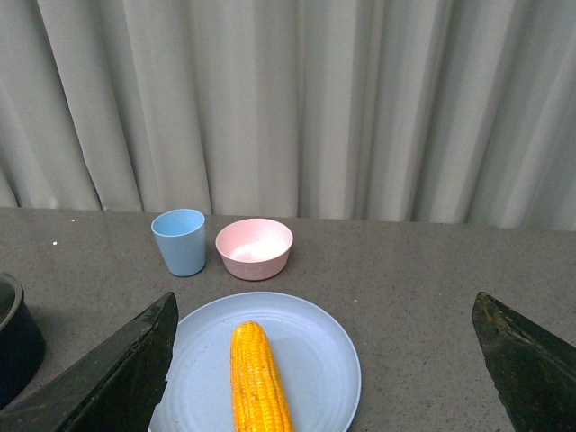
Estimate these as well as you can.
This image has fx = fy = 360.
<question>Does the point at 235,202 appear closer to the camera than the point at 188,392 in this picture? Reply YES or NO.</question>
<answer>NO</answer>
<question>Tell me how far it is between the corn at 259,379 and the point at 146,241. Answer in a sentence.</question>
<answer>Measured in 3D, the distance from the corn at 259,379 to the point at 146,241 is 390 millimeters.</answer>
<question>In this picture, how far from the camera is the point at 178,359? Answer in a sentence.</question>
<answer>The range from the camera to the point at 178,359 is 403 millimeters.</answer>
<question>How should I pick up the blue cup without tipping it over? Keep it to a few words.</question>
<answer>Grip its sides gently, keeping it upright</answer>
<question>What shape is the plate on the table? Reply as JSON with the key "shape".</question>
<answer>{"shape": "round"}</answer>
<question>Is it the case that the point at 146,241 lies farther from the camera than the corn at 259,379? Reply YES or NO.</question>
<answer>YES</answer>
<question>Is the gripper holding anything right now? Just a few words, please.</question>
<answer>No, nothing</answer>
